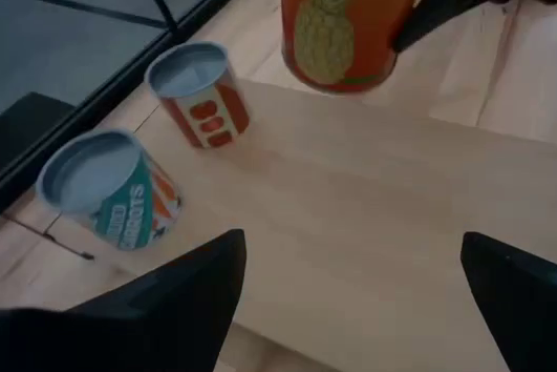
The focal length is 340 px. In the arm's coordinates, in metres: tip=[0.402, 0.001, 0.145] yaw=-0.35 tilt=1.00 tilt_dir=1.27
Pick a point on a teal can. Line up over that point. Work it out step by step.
Teal can: pixel (112, 193)
Spot straight below the gripper: (363, 338)
Offset right in the picture ≈ -0.147 m
Offset up in the picture ≈ 0.070 m
Picture right, in the arm's axes = (cos(yaw), sin(yaw)) = (cos(-0.35), sin(-0.35)) = (0.939, -0.343)
Picture up, in the arm's axes = (-sin(yaw), cos(yaw)) = (0.343, 0.939)
Move = offset right × picture right + offset up × picture up = -0.147 × (0.939, -0.343) + 0.070 × (0.343, 0.939) = (-0.114, 0.116) m
New position = tip + move = (0.402, 0.001) + (-0.114, 0.116) = (0.288, 0.117) m
Distance to move = √((-0.114)² + 0.116²) = 0.163 m
Already lined up (within 0.02 m)? 0.163 ≥ 0.02, so no
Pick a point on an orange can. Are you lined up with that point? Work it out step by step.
Orange can: pixel (208, 94)
Spot straight below the gripper: (363, 338)
Offset right in the picture ≈ -0.104 m
Offset up in the picture ≈ 0.155 m
Picture right, in the arm's axes = (cos(yaw), sin(yaw)) = (cos(-0.35), sin(-0.35)) = (0.939, -0.343)
Picture up, in the arm's axes = (-sin(yaw), cos(yaw)) = (0.343, 0.939)
Move = offset right × picture right + offset up × picture up = -0.104 × (0.939, -0.343) + 0.155 × (0.343, 0.939) = (-0.044, 0.181) m
New position = tip + move = (0.402, 0.001) + (-0.044, 0.181) = (0.358, 0.182) m
Distance to move = √((-0.044)² + 0.181²) = 0.186 m
Lined up (within 0.02 m)? 0.186 ≥ 0.02, so no
